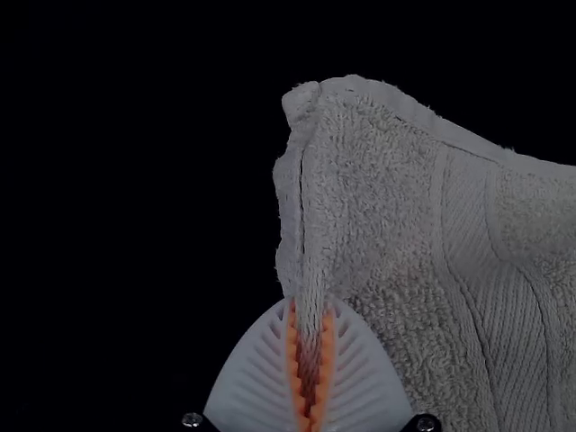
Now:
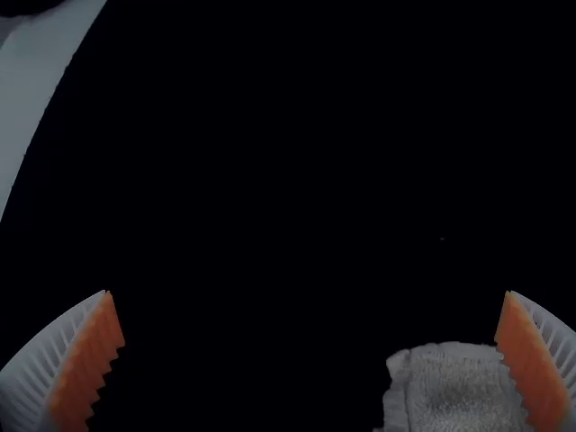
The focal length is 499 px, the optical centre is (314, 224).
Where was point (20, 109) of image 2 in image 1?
out of view
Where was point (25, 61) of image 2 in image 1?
out of view
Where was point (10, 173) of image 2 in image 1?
out of view
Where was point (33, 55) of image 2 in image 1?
out of view
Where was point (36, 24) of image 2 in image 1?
out of view
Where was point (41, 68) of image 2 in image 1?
out of view
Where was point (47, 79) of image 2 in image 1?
out of view
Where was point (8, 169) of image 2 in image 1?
out of view
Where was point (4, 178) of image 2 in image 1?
out of view
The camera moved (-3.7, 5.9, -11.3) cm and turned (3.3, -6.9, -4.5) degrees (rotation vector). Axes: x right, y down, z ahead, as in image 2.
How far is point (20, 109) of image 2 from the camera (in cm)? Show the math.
In image 1: out of view, so can't triangulate
Depth by eye ≈ 42.4 cm
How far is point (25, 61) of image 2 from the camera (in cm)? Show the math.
In image 1: out of view, so can't triangulate
Depth by eye ≈ 48.5 cm
